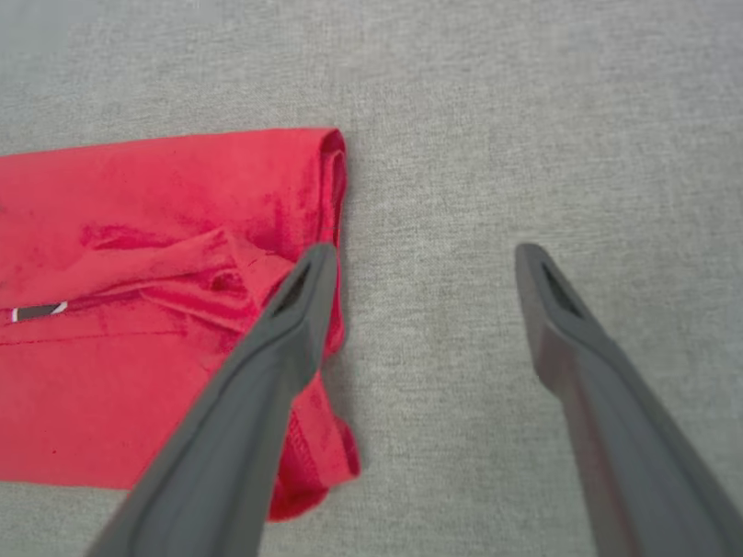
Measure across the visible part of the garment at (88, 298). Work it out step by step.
True span: about 14.4 cm
Edge pixels: (82, 148), (96, 486)
Span in the image = sqrt((96 - 82)^2 + (486 - 148)^2) = 338 px
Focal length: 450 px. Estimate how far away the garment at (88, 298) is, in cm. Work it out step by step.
Distance from the camera = focal length * true span / span in the image = 450 * 14.4 / 338 = 19.2 cm
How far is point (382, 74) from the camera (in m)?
0.195
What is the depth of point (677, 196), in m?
0.158
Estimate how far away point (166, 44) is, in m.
0.230
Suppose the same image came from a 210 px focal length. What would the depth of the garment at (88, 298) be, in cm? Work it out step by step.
Distance from the camera = focal length * true span / span in the image = 210 * 14.4 / 338 = 8.9 cm
